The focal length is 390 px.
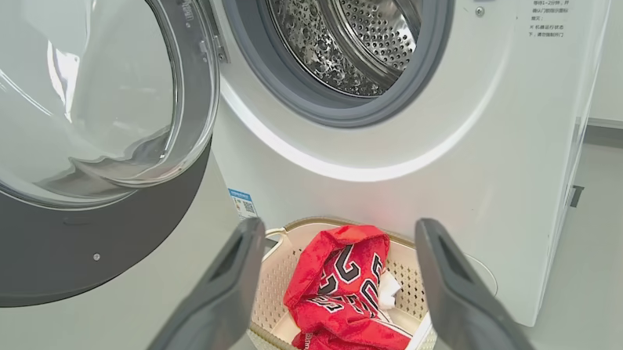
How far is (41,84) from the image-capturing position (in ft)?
1.06

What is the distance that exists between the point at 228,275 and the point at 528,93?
0.39m

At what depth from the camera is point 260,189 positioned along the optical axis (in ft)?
2.24

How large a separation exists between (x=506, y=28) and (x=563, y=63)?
6.2cm

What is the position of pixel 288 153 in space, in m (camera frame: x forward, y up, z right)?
(0.609, 0.032, -0.037)

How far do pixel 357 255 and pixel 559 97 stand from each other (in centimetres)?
31.4

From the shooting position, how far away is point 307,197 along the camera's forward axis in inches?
24.79

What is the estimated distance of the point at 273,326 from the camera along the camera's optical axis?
610mm

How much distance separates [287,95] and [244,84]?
77mm

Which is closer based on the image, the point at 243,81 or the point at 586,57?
the point at 586,57

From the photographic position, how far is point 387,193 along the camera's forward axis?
535mm

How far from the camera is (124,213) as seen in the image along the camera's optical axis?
0.41m

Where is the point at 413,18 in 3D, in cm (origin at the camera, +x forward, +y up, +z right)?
(45.1, 17.4, 11.3)

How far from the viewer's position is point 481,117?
416mm

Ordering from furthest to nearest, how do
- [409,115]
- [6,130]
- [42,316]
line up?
1. [42,316]
2. [409,115]
3. [6,130]

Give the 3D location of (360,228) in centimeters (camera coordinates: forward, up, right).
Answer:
(55.4, -7.8, 7.0)

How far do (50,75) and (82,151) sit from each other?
65mm

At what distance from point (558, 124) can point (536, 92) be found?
0.04m

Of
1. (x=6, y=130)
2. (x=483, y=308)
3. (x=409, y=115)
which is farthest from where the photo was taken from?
(x=409, y=115)

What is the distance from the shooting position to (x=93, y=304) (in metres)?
0.78

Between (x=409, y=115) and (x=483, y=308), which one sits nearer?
(x=483, y=308)

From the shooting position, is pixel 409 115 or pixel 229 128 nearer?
pixel 409 115

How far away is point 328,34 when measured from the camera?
1.697ft
